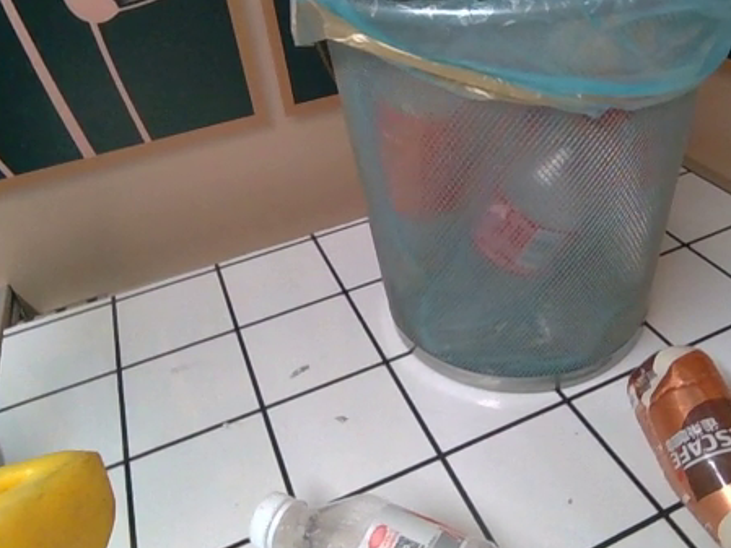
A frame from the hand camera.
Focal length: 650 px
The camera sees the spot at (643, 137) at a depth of 34 cm.
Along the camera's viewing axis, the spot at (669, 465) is 37 cm out.
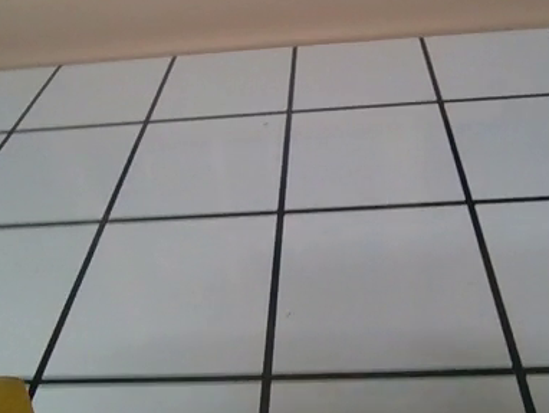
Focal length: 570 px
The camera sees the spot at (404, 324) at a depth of 24 cm.
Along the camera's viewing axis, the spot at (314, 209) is 31 cm out.
